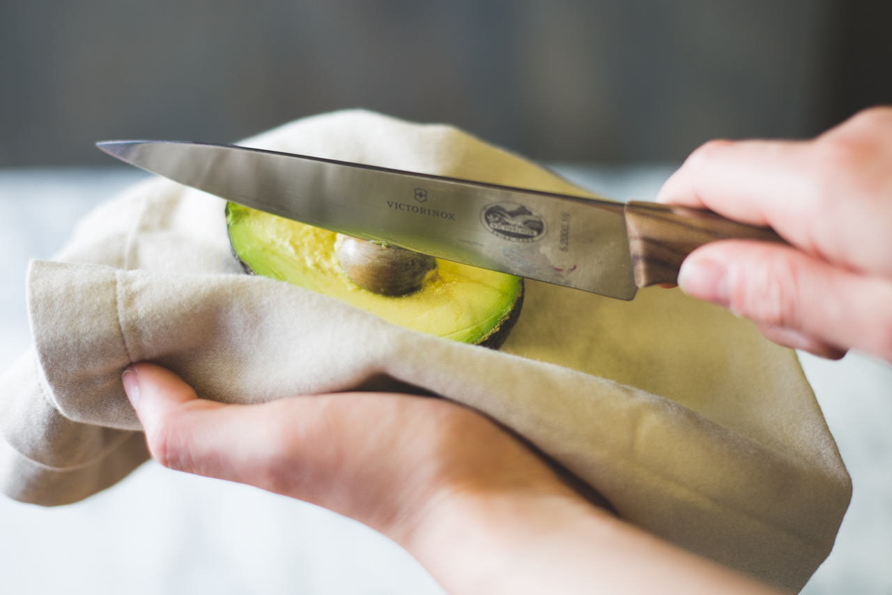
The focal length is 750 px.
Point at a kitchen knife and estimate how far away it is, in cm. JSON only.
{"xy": [449, 215], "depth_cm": 26.1}
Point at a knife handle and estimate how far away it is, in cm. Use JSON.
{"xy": [677, 237], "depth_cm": 23.7}
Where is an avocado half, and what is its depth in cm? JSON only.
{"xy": [416, 310], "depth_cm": 28.3}
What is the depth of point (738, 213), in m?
0.227
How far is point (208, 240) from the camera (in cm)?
31.4
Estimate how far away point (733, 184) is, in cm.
22.5
